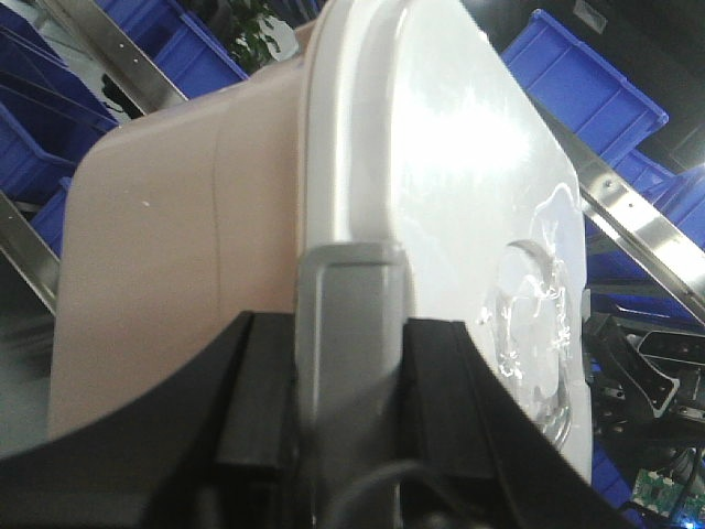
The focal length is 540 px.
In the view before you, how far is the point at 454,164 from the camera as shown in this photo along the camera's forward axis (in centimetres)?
15.2

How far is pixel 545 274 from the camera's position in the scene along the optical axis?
0.219 meters

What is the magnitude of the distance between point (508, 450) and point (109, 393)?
0.415 ft

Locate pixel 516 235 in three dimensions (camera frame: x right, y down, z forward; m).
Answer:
(0.064, -0.002, 0.196)

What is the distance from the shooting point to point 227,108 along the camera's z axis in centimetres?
15.0

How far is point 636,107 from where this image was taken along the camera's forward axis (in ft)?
3.345

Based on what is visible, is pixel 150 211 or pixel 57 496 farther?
pixel 150 211

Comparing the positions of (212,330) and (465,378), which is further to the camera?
(212,330)

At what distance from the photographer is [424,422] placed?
78mm

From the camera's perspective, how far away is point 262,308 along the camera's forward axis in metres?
0.131

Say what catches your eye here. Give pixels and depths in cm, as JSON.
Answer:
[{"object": "white bin", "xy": [176, 231], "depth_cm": 15.0}, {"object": "grey latch handle", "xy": [347, 320], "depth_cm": 9.8}, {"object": "white lid", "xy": [440, 164], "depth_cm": 14.3}]

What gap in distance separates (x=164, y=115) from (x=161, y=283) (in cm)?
5.9

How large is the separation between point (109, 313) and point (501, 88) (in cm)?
14.8

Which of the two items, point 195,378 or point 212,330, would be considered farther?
point 212,330

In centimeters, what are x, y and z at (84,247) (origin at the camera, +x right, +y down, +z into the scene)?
(-8.0, 0.2, 17.2)

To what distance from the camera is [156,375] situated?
151 millimetres

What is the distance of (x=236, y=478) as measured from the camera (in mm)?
74
